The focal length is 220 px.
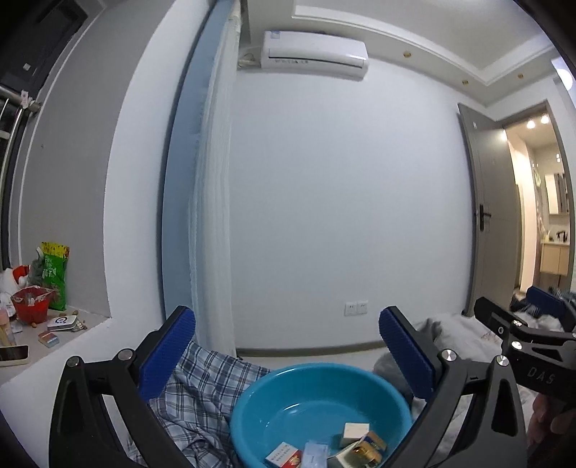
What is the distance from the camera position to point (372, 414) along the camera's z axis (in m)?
0.361

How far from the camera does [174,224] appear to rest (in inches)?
29.04

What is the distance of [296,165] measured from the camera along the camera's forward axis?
1.352m

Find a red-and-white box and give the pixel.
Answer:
(283, 455)

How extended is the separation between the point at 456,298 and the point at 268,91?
2.257 m

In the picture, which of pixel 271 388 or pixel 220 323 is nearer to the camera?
pixel 271 388

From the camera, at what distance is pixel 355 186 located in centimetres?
137.8

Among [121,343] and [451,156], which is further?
[451,156]

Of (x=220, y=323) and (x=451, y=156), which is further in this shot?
(x=451, y=156)

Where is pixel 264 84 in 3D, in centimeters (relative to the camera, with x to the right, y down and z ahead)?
(-17.0, -115.1, 130.2)

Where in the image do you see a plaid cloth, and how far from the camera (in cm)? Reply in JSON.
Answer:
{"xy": [202, 392], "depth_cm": 37.4}

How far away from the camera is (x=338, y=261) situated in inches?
55.13

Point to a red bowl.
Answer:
(31, 308)

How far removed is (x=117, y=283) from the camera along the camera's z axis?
1.631ft

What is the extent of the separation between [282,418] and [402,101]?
2.073m

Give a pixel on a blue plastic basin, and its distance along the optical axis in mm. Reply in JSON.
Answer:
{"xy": [317, 392], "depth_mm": 450}

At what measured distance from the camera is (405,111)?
1366 mm

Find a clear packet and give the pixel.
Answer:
(315, 455)

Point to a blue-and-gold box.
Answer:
(371, 446)

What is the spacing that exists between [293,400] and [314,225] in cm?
107.3

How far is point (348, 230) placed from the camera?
1392 millimetres

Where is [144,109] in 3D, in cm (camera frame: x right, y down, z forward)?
(-49.6, -46.2, 54.5)

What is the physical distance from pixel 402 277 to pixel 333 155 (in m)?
0.982
